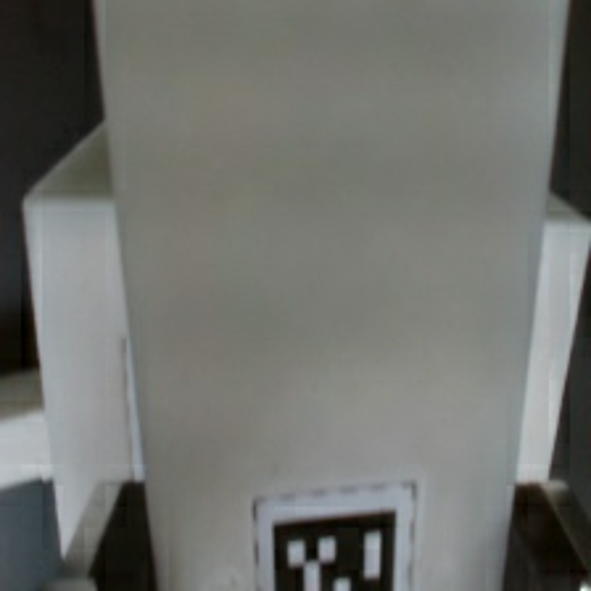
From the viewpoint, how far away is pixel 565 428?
267mm

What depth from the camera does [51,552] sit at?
0.252 meters

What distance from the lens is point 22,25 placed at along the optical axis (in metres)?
0.193

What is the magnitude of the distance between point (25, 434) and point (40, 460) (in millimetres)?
10

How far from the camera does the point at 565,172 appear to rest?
23.1 centimetres

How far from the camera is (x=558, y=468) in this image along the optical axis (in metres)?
0.274

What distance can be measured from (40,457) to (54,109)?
95 millimetres

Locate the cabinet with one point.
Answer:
(312,265)

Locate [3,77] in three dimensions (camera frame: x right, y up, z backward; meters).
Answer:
(-0.140, 0.057, -0.197)

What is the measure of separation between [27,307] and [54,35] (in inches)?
3.17

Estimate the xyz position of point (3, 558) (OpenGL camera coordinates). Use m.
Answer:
(-0.176, -0.090, -0.247)

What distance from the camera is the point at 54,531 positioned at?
9.80 inches

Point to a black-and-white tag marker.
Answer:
[344,539]

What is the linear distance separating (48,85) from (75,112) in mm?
13

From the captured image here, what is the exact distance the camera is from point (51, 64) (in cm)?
19.8

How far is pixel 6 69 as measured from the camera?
0.196 m

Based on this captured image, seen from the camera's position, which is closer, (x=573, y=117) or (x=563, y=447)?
(x=573, y=117)
